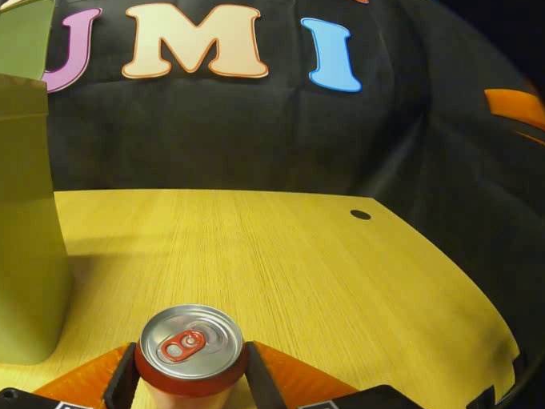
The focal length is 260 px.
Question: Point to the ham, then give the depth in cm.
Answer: I can't tell, because I don't see any ham.

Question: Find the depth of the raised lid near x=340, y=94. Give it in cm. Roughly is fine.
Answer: I can't tell, because I don't see any raised lid.

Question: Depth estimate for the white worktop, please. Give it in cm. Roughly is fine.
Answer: I can't spot any white worktop.

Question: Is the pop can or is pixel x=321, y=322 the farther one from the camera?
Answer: Pixel x=321, y=322.

